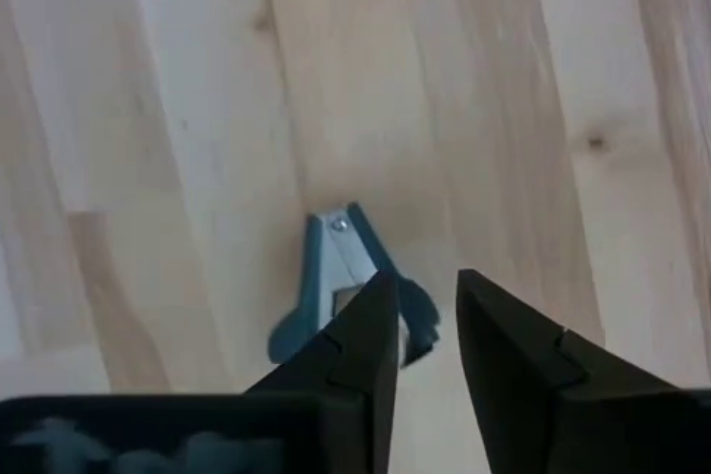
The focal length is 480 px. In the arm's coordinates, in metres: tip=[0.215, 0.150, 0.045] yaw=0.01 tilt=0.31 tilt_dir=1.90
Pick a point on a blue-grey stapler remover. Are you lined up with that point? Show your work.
Blue-grey stapler remover: at (343, 251)
Going straight down, the gripper lands at: (437, 259)
Error right in the picture ≈ -0.029 m
Error up in the picture ≈ 0.005 m
Picture right, in the arm's axes = (cos(yaw), sin(yaw)) = (cos(0.01), sin(0.01)) = (1.000, 0.010)
Picture up, in the arm's axes = (-sin(yaw), cos(yaw)) = (-0.010, 1.000)
Move = error right × picture right + error up × picture up = -0.029 × (1.000, 0.010) + 0.005 × (-0.010, 1.000) = (-0.029, 0.005) m
New position = tip + move = (0.215, 0.150) + (-0.029, 0.005) = (0.186, 0.155) m
Length of the move = √((-0.029)² + 0.005²) = 0.029 m
Lined up (within 0.02 m)? 0.029 ≥ 0.02, so no
